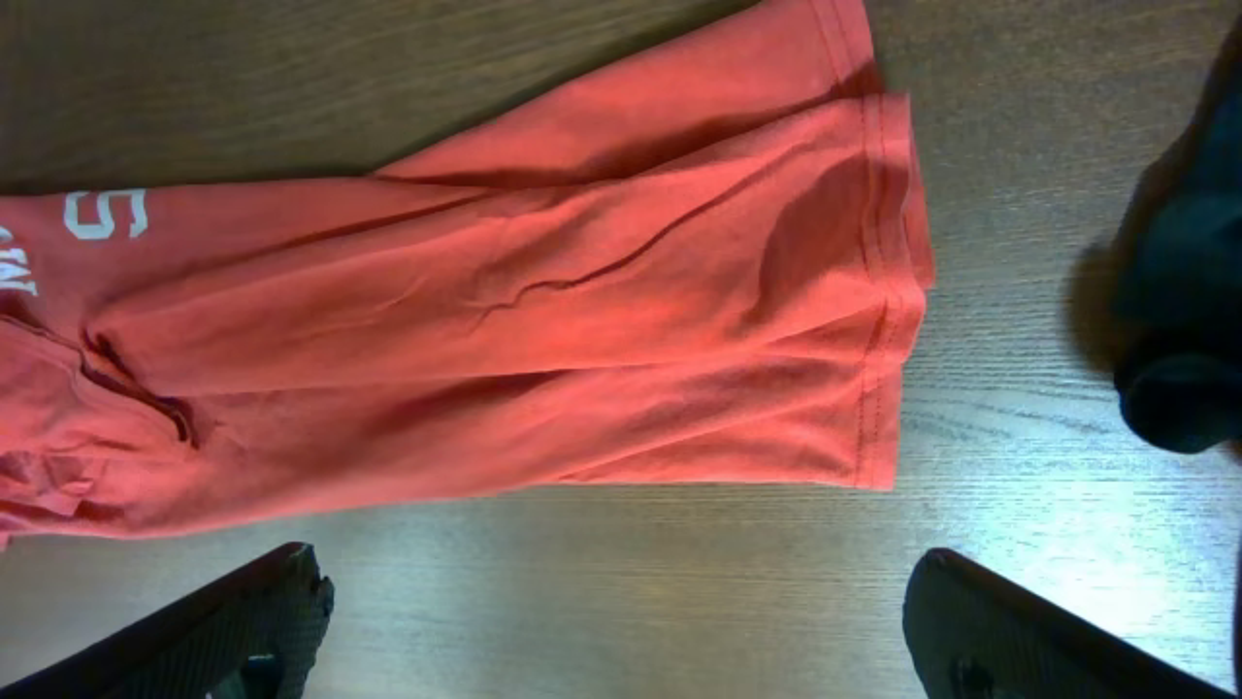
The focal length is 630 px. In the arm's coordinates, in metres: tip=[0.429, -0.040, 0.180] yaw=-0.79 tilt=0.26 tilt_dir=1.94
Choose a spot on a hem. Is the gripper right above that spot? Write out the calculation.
Hem: pixel (891, 292)
Going straight down, the gripper lands at: (716, 310)
Offset right in the picture ≈ 0.059 m
Offset up in the picture ≈ 0.013 m
Picture right, in the arm's axes = (cos(yaw), sin(yaw)) = (cos(-0.79), sin(-0.79)) = (0.704, -0.710)
Picture up, in the arm's axes = (-sin(yaw), cos(yaw)) = (0.710, 0.704)
Move = offset right × picture right + offset up × picture up = 0.059 × (0.704, -0.710) + 0.013 × (0.710, 0.704) = (0.051, -0.033) m
New position = tip + move = (0.429, -0.040) + (0.051, -0.033) = (0.480, -0.073) m
Distance to move = √(0.051² + (-0.033)²) = 0.061 m
Lined up (within 0.02 m)? 0.061 ≥ 0.02, so no
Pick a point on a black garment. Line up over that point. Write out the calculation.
Black garment: pixel (1184, 332)
Going straight down, the gripper lands at: (716, 310)
Offset right in the picture ≈ 0.161 m
Offset up in the picture ≈ -0.002 m
Picture right, in the arm's axes = (cos(yaw), sin(yaw)) = (cos(-0.79), sin(-0.79)) = (0.704, -0.710)
Picture up, in the arm's axes = (-sin(yaw), cos(yaw)) = (0.710, 0.704)
Move = offset right × picture right + offset up × picture up = 0.161 × (0.704, -0.710) + (-0.002) × (0.710, 0.704) = (0.112, -0.116) m
New position = tip + move = (0.429, -0.040) + (0.112, -0.116) = (0.541, -0.156) m
Distance to move = √(0.112² + (-0.116)²) = 0.161 m
Lined up before moving (within 0.02 m)? 0.161 ≥ 0.02, so no
